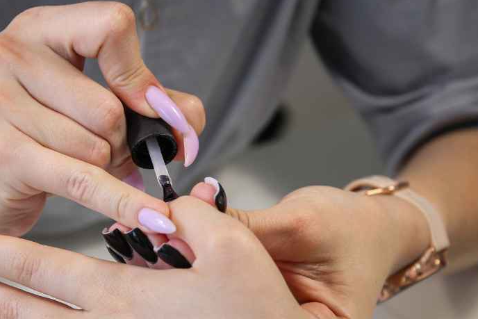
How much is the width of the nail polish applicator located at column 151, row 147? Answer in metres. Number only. 0.018
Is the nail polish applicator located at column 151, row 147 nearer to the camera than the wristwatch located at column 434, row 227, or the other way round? nail polish applicator
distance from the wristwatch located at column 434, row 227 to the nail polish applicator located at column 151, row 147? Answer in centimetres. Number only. 15.9
